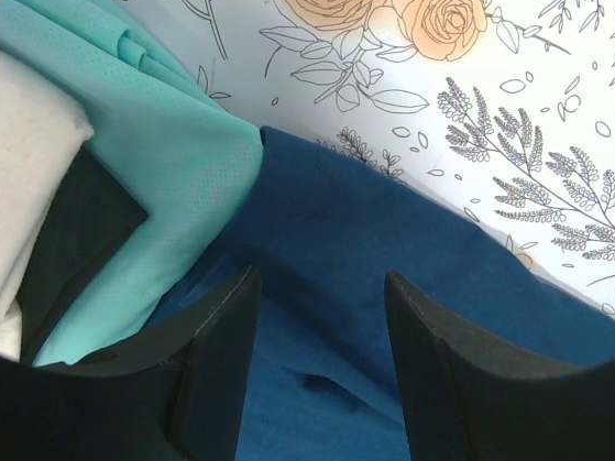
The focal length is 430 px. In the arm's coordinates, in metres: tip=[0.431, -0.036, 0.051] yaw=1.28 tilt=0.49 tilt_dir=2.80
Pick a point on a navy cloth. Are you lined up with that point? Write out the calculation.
Navy cloth: pixel (325, 224)
Where the gripper would land: (317, 255)
Offset right in the picture ≈ 0.004 m
Offset up in the picture ≈ 0.013 m
Picture right, in the arm's axes = (cos(yaw), sin(yaw)) = (cos(1.28), sin(1.28)) = (0.287, 0.958)
Picture up, in the arm's axes = (-sin(yaw), cos(yaw)) = (-0.958, 0.287)
Move = offset right × picture right + offset up × picture up = 0.004 × (0.287, 0.958) + 0.013 × (-0.958, 0.287) = (-0.011, 0.008) m
New position = tip + move = (0.431, -0.036) + (-0.011, 0.008) = (0.420, -0.028) m
Length of the move = √((-0.011)² + 0.008²) = 0.014 m
Lined up (within 0.02 m)? 0.014 < 0.02, so yes
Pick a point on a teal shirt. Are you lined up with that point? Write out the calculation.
Teal shirt: pixel (188, 158)
Where the gripper would land: (317, 255)
Offset right in the picture ≈ -0.042 m
Offset up in the picture ≈ 0.041 m
Picture right, in the arm's axes = (cos(yaw), sin(yaw)) = (cos(1.28), sin(1.28)) = (0.287, 0.958)
Picture up, in the arm's axes = (-sin(yaw), cos(yaw)) = (-0.958, 0.287)
Move = offset right × picture right + offset up × picture up = -0.042 × (0.287, 0.958) + 0.041 × (-0.958, 0.287) = (-0.051, -0.028) m
New position = tip + move = (0.431, -0.036) + (-0.051, -0.028) = (0.380, -0.064) m
Length of the move = √((-0.051)² + (-0.028)²) = 0.058 m
Lined up (within 0.02 m)? 0.058 ≥ 0.02, so no
